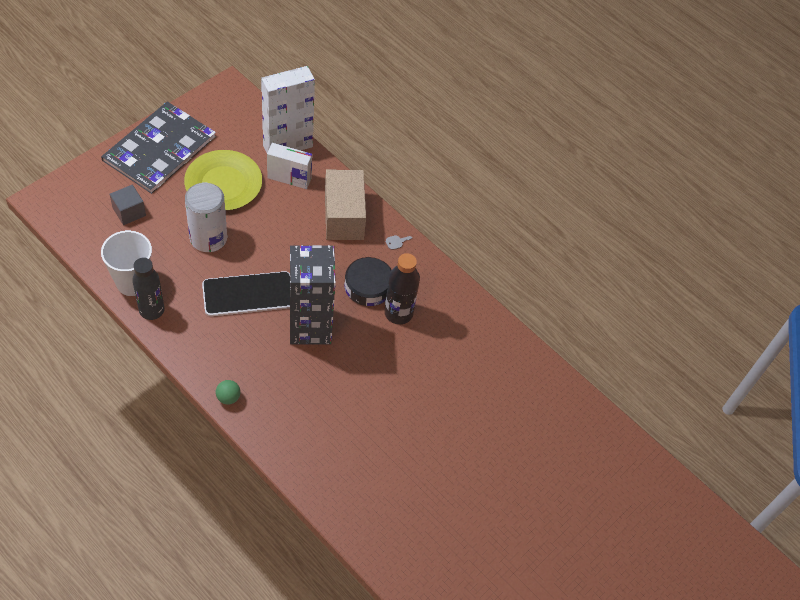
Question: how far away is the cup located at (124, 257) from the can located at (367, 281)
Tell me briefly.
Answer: Around 0.42 m.

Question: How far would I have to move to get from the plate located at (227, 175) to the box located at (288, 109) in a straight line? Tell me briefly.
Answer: Looks like 0.17 m.

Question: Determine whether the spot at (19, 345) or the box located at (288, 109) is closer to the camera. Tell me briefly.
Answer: The box located at (288, 109), by the look of it.

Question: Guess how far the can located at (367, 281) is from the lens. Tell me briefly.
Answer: Somewhere near 1.88 m.

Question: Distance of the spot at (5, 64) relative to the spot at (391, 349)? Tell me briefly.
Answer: Approximately 1.83 m.

